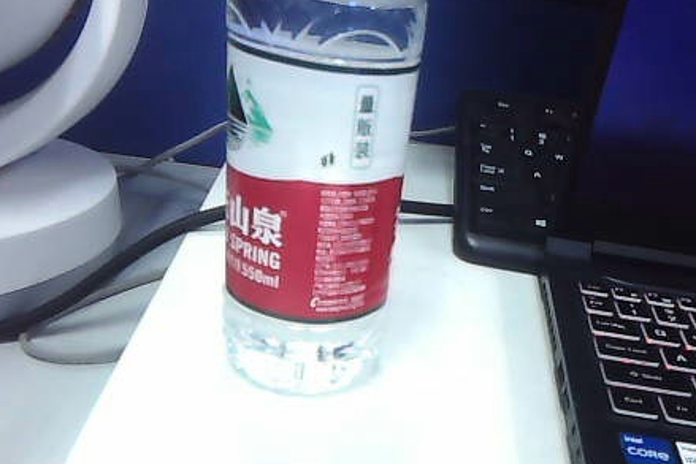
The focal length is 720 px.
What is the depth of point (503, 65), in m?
0.560
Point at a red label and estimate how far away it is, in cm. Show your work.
Position in the image: (316, 246)
Opposite edges: (227, 241), (388, 251)
Size in pixels = √((388 − 227)² + (251 − 241)²) = 161 px
Physical size ≈ 5.6 cm
Distance = focal length × physical size / size in pixels = 720 × 5.6 / 161 = 25.0 cm
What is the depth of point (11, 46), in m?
0.340
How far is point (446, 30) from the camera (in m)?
0.545
